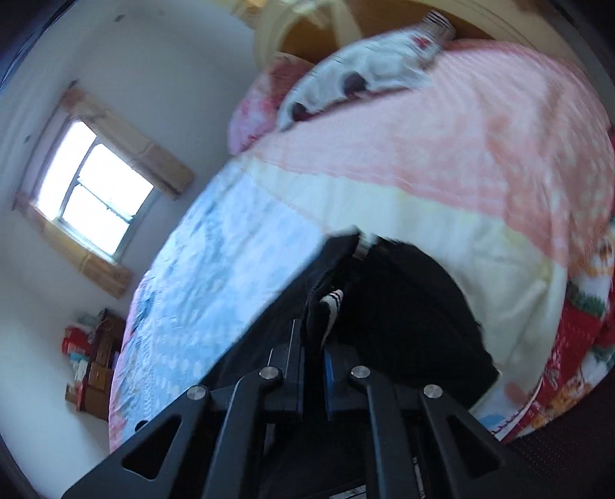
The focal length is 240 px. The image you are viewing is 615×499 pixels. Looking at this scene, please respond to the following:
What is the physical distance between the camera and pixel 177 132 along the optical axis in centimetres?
171.1

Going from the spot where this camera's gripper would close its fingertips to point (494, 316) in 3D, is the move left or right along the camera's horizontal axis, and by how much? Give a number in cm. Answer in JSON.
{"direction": "right", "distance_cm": 8.2}

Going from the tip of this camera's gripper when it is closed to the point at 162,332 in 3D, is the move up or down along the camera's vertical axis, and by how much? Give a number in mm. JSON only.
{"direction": "down", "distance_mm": 155}

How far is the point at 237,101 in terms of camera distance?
1.811m

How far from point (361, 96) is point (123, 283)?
2.646 meters

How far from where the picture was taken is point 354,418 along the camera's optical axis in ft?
0.214

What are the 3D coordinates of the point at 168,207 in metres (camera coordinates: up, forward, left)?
(0.564, 1.987, 1.394)

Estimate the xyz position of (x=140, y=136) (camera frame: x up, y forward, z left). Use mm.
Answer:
(1178, 1514, 1556)

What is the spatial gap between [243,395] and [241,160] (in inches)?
42.62

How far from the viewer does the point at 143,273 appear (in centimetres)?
210.9

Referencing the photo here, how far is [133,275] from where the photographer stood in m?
2.054

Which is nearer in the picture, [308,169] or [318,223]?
[318,223]

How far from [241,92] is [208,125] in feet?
1.519

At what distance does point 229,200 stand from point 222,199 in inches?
3.57

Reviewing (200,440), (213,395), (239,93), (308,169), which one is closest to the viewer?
(200,440)

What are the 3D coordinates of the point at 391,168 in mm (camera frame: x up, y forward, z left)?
(94, 207, -79)

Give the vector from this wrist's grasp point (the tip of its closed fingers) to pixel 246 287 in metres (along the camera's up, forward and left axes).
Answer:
(0.005, 0.194, 0.090)

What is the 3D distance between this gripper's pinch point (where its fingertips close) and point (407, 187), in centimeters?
13.4

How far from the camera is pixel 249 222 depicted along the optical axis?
491 millimetres

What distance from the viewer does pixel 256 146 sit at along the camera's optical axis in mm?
901

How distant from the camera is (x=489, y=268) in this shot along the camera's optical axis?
9.1 cm

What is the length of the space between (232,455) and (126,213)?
2673mm

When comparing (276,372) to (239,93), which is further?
(239,93)

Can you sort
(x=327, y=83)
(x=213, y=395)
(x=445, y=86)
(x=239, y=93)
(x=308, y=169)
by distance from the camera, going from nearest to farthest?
(x=213, y=395), (x=445, y=86), (x=308, y=169), (x=327, y=83), (x=239, y=93)

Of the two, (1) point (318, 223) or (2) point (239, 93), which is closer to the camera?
(1) point (318, 223)

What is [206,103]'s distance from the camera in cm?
170.7

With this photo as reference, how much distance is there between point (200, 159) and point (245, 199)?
1790 mm
